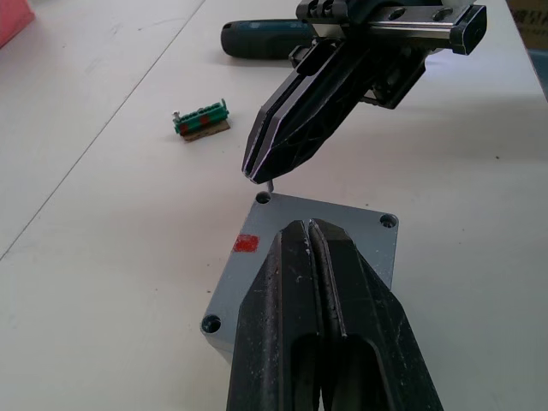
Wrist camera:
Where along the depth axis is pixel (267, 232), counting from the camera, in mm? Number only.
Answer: 156
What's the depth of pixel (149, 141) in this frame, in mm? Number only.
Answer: 305
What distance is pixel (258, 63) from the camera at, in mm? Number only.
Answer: 368
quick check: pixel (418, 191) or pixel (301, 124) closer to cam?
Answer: pixel (301, 124)
